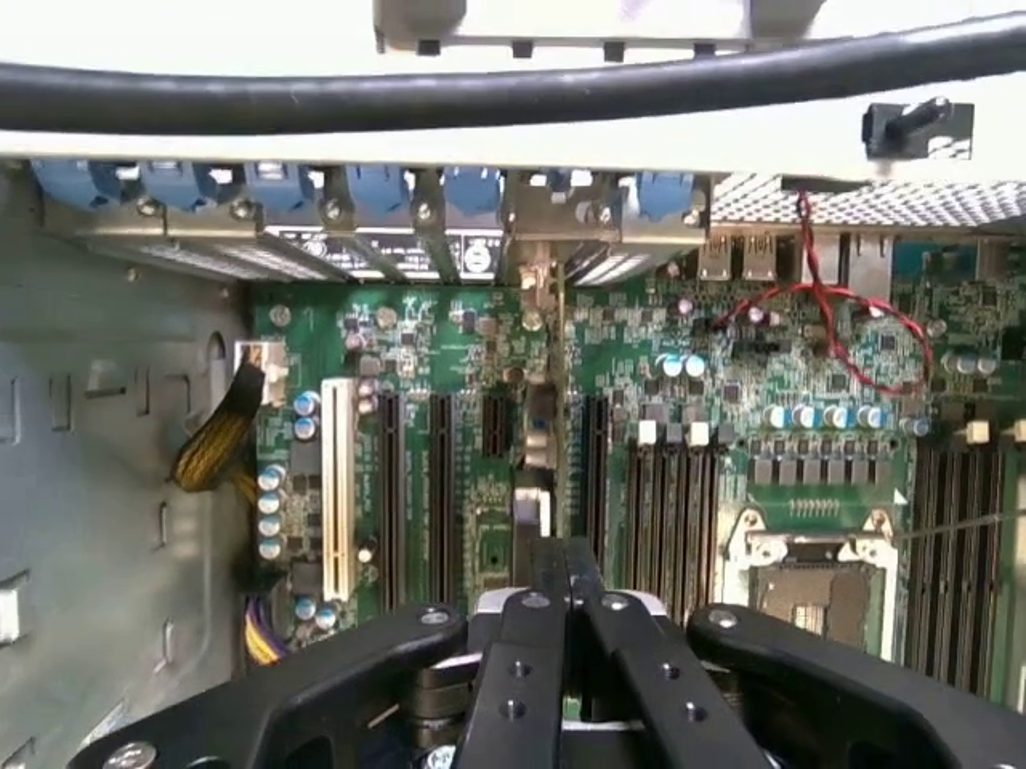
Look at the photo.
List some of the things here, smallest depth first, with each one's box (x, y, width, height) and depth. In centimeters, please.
blue plastic clip: [32, 159, 93, 51]; 12.5 cm
blue plastic clip: [139, 160, 79, 51]; 12.7 cm
blue plastic clip: [244, 162, 72, 51]; 12.8 cm
blue plastic clip: [346, 165, 64, 51]; 12.9 cm
blue plastic clip: [444, 167, 56, 49]; 13.2 cm
blue plastic clip: [636, 171, 58, 50]; 13.4 cm
black memory slot: [481, 393, 30, 65]; 24.9 cm
black memory slot: [378, 393, 29, 217]; 24.9 cm
black memory slot: [580, 396, 31, 176]; 25.0 cm
black memory slot: [657, 445, 24, 165]; 25.0 cm
black memory slot: [428, 394, 34, 210]; 25.5 cm
black memory slot: [646, 445, 26, 156]; 25.6 cm
black memory slot: [624, 442, 20, 148]; 25.7 cm
green motherboard: [253, 244, 773, 455]; 25.7 cm
black memory slot: [633, 445, 27, 148]; 25.8 cm

